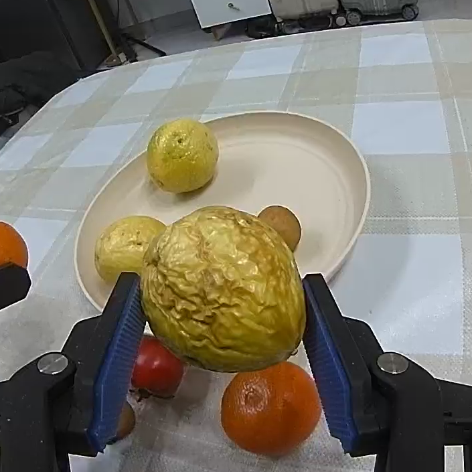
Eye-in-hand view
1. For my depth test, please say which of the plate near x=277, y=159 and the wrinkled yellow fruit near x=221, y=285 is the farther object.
The plate is farther.
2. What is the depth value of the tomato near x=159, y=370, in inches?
The camera is 7.5 inches from the tomato near x=159, y=370.
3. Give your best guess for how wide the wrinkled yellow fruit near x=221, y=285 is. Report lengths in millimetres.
42 millimetres, roughly.
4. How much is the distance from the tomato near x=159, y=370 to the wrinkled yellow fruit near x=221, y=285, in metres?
About 0.121 metres, straight-line.
